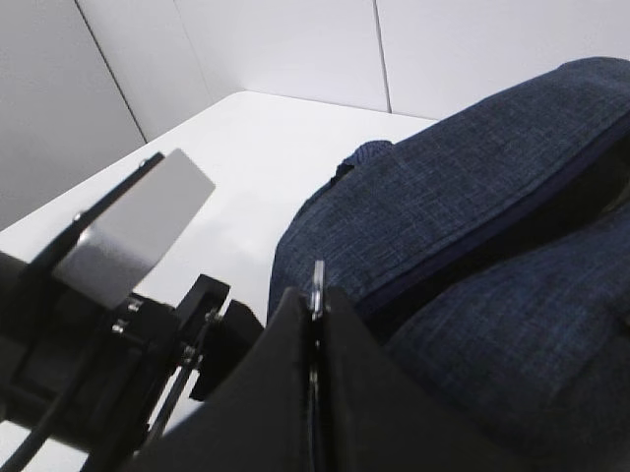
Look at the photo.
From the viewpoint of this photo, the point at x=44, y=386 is 20.3 centimeters away.
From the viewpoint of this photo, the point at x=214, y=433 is 6.4 centimeters away.
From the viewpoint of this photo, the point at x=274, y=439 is 6.2 centimeters away.
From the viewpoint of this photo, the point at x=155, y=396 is 22.1 centimeters away.
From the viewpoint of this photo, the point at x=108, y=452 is 20.4 centimeters away.
